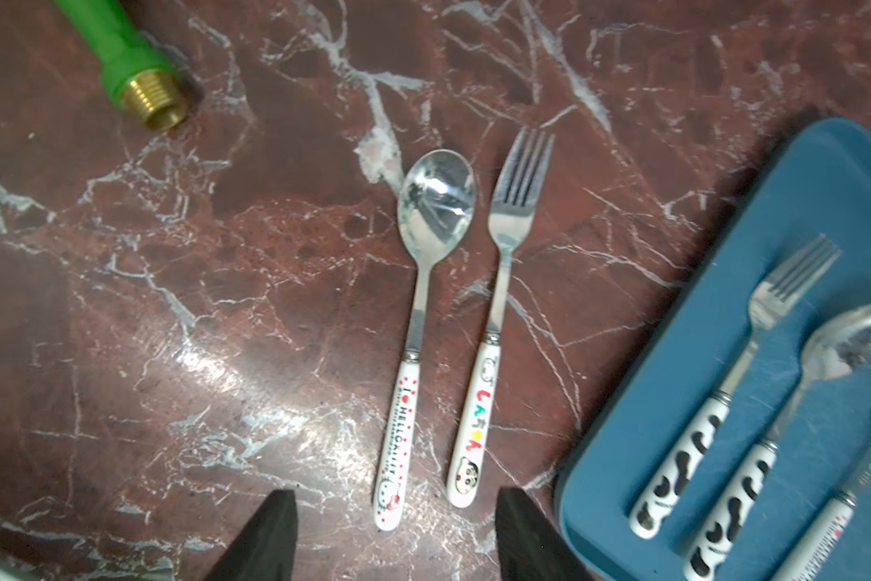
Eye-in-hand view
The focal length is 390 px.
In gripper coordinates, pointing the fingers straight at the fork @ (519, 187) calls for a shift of 6.3 cm right and 3.8 cm up.
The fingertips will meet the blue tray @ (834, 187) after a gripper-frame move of 25.2 cm right, 3.2 cm up and 16.1 cm forward.
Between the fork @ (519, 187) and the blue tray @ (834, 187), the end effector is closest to the fork.
